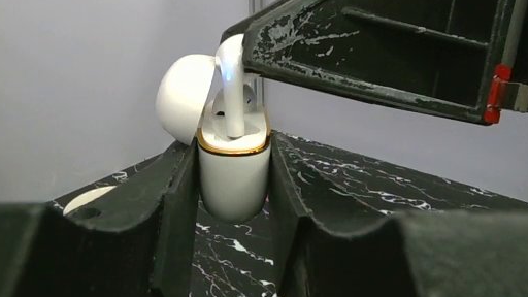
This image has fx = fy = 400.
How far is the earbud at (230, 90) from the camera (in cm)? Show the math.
True size ≈ 3.0 cm
Endpoints: (229, 39), (232, 138)
Size in pixels = √((232 − 229)² + (138 − 39)²) = 99 px
Depth = focal length × true size / size in pixels = 400 × 3.0 / 99 = 12.1 cm
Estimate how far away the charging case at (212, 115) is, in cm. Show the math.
True size ≈ 5.1 cm
Endpoints: (182, 58), (261, 208)
Size in pixels = √((261 − 182)² + (208 − 58)²) = 170 px
Depth = focal length × true size / size in pixels = 400 × 5.1 / 170 = 12.0 cm
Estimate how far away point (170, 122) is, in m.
0.115
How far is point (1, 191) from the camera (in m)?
0.657
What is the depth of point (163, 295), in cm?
7.0
